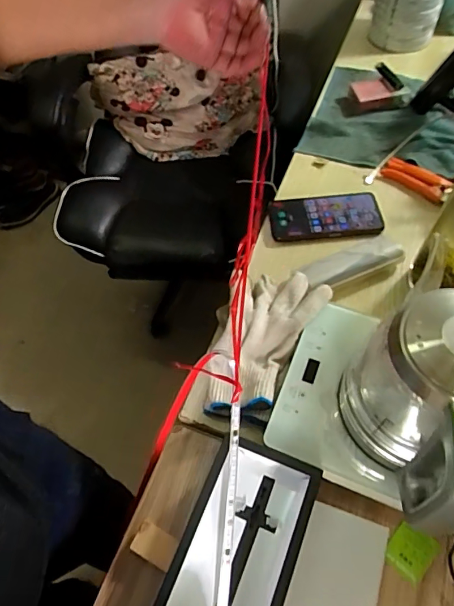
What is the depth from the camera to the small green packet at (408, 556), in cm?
43.8
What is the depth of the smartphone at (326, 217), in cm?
65.2
